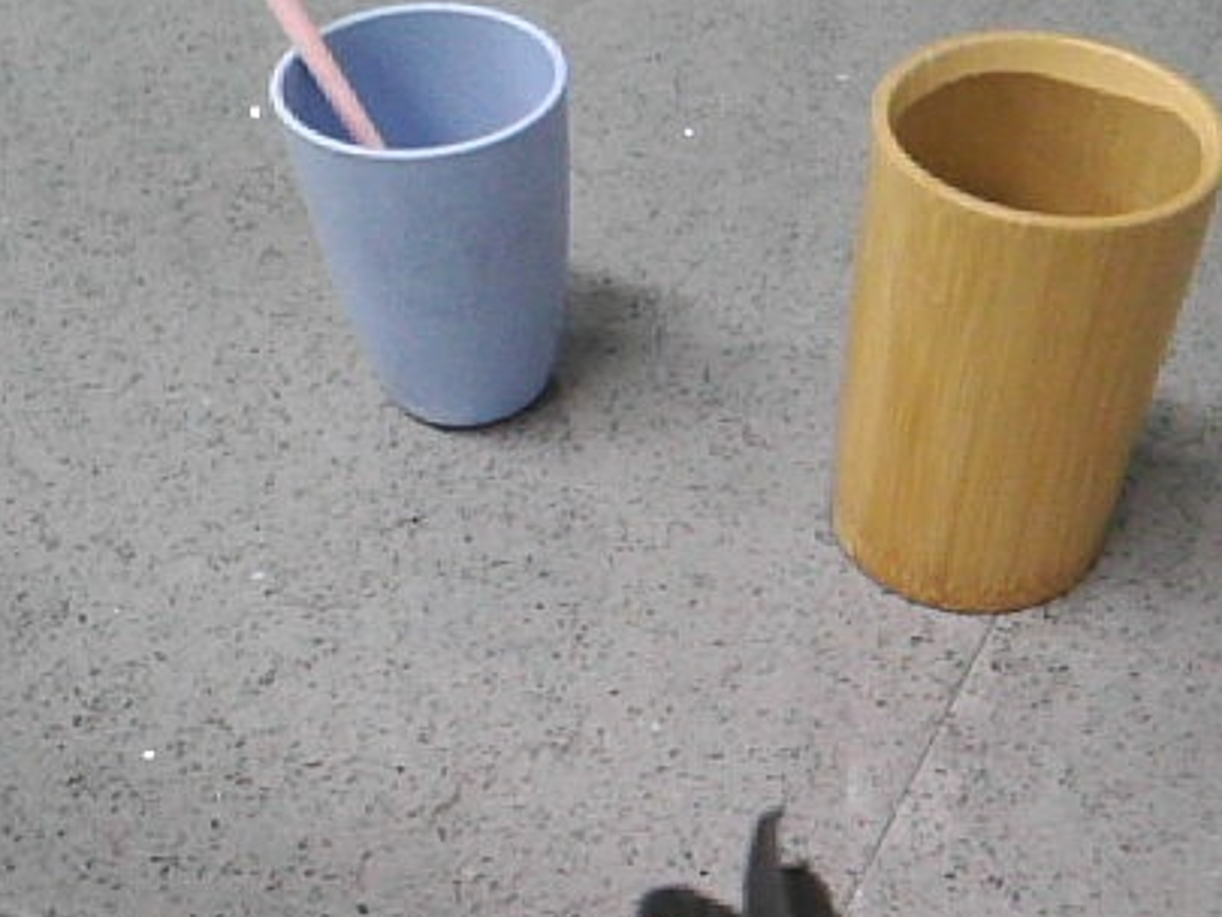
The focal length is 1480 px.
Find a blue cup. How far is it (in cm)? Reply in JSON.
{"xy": [454, 203], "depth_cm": 39.0}
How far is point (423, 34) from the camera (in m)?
0.43
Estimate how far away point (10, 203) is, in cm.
54.4
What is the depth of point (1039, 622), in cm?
41.4
